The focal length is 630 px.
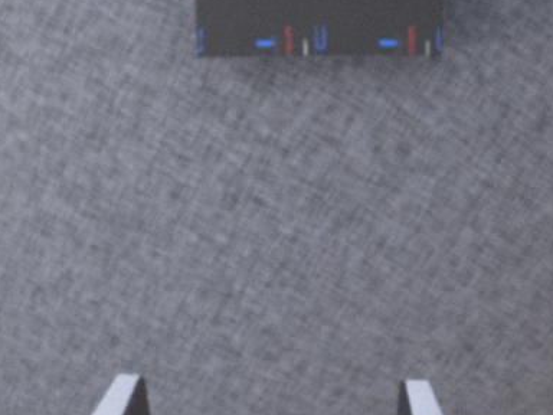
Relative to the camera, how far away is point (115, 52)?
1.443ft

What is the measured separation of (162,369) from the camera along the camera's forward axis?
526 mm

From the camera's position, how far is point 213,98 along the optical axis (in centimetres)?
44.8

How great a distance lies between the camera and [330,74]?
43.8 cm

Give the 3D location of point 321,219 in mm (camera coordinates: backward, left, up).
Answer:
(-474, -34, -9)

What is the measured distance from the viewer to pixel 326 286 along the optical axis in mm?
492

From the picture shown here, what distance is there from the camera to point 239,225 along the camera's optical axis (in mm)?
479

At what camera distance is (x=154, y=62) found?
0.441 metres

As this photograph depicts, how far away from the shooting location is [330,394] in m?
0.526

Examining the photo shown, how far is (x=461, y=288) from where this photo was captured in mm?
487

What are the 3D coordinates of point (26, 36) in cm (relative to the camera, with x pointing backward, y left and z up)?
(-43.8, 18.9, 12.9)
